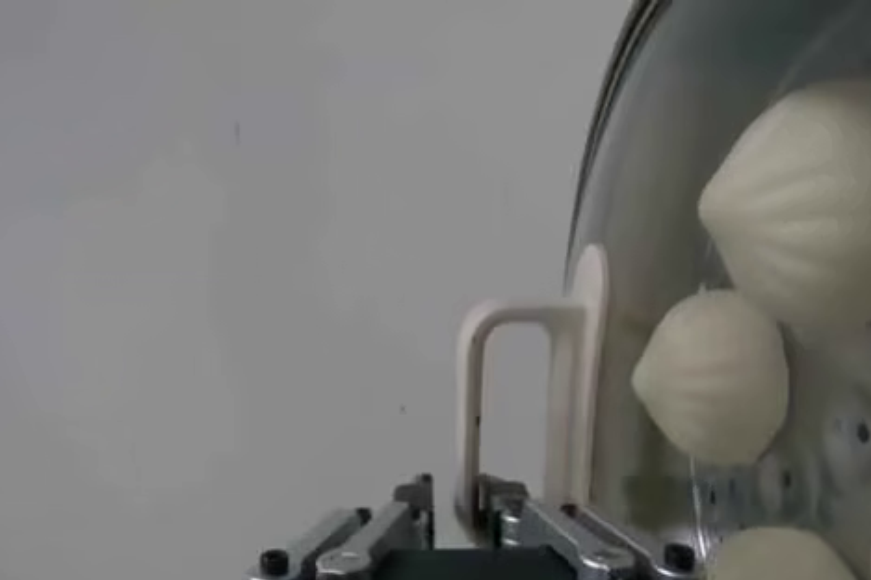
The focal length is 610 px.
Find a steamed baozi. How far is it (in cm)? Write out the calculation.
Position in the image: (710, 369)
Opposite edges: (652, 334), (782, 420)
Size in pixels = √((782 - 652)² + (420 - 334)²) = 156 px
True size ≈ 6.1 cm
Distance from the camera = focal length · true size / size in pixels = 610 · 6.1 / 156 = 23.9 cm
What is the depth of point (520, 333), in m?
0.497
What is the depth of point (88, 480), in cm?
54.3
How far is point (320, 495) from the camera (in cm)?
53.3
